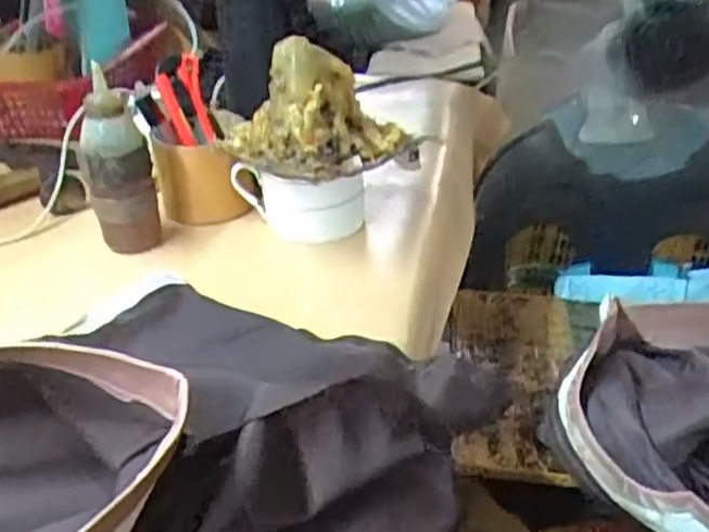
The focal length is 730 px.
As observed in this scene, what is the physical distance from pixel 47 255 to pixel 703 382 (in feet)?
1.816

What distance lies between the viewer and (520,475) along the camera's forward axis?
0.589 metres

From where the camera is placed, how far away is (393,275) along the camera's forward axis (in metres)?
0.695

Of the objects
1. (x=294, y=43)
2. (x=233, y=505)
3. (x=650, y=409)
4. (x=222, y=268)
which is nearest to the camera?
(x=233, y=505)

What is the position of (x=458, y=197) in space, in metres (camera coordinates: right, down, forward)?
(0.113, -0.075, 0.788)

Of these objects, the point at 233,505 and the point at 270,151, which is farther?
the point at 270,151

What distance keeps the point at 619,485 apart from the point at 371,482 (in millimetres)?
288

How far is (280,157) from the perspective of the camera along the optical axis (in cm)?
54.5

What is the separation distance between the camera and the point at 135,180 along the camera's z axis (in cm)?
56.2

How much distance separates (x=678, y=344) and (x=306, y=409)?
50.3 cm

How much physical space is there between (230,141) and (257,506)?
317 mm

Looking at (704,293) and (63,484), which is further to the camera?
(704,293)

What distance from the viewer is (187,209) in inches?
24.73

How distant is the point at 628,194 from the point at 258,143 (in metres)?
0.505

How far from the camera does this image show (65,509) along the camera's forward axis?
0.327 meters

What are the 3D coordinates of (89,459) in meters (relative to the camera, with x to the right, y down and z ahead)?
(-0.124, 0.091, 0.341)

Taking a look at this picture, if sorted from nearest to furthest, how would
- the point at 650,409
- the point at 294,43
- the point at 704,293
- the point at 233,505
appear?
the point at 233,505 → the point at 294,43 → the point at 650,409 → the point at 704,293

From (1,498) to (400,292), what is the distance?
17.36 inches

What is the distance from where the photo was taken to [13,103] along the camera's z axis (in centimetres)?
75.6

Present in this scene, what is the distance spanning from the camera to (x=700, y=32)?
2.393 ft

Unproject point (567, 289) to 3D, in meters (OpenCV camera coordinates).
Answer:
(0.239, 0.026, 0.819)

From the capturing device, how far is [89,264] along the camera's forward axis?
60.7 cm

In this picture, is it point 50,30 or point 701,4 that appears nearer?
point 701,4
